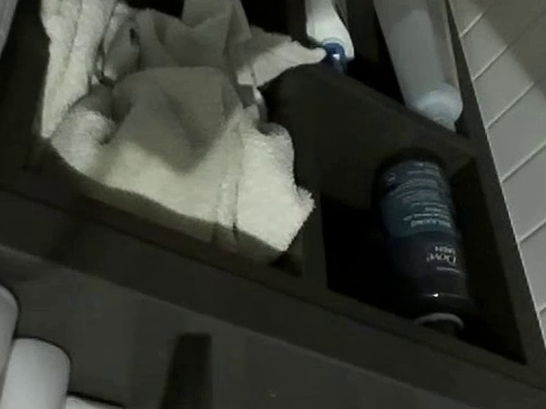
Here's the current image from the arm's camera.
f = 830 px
[request] Does the photo show a dark blue bottle? Return a boolean.
[reply] True
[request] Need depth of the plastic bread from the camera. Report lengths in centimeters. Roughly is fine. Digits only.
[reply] Not found.
[request] between the surface at (300, 155) and the surface at (308, 383) which is further from camera
[reply] surface at (300, 155)
[request] Estimate how far from the lens the surface at (157, 307) is. Report lengths in centimeters. Roughly is fine. Digits only.
[reply] 44
